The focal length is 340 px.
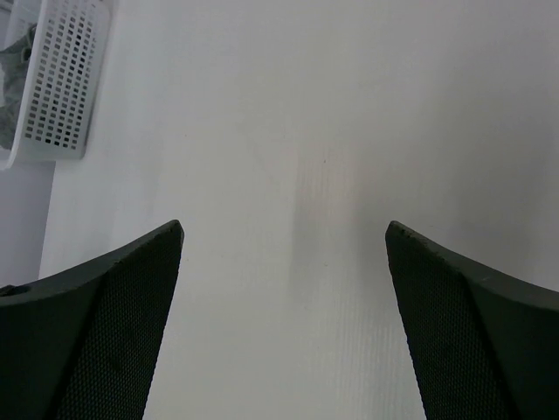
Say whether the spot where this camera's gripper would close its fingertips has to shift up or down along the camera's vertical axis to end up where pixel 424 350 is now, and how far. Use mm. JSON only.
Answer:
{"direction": "down", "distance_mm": 30}

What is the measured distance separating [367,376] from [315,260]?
0.087 meters

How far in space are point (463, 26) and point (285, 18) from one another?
0.609 ft

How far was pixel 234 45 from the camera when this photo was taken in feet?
1.324

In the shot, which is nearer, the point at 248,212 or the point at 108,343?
the point at 108,343

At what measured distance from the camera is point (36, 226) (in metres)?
0.714

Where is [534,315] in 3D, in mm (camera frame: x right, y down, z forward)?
(47, 21, 66)

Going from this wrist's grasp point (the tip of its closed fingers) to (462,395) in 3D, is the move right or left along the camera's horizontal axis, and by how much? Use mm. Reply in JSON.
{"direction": "right", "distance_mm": 46}

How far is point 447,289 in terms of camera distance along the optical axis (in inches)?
3.90

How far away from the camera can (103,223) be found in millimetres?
535

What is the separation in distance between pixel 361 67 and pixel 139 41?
474 millimetres

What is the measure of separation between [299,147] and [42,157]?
1.593ft

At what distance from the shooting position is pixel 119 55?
63.2 centimetres

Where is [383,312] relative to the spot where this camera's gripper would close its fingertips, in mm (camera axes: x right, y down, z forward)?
(63, 51, 77)

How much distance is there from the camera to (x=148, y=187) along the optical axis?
0.463 meters

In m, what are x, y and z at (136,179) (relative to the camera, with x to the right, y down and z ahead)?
(-0.217, -0.040, 0.491)

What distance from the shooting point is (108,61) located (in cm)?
64.7

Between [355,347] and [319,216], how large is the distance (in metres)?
0.099

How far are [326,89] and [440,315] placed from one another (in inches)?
9.34

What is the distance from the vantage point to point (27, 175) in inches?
27.73

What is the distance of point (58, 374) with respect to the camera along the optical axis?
7.3 centimetres

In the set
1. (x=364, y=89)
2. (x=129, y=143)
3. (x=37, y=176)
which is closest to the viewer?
(x=364, y=89)

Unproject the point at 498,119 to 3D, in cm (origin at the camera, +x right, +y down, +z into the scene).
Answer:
(12.4, -5.2, 20.8)

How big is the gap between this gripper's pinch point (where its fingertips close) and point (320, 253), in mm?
121

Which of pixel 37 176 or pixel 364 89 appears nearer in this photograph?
pixel 364 89

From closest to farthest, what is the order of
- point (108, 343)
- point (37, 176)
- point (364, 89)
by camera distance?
1. point (108, 343)
2. point (364, 89)
3. point (37, 176)

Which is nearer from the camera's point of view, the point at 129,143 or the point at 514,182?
the point at 514,182
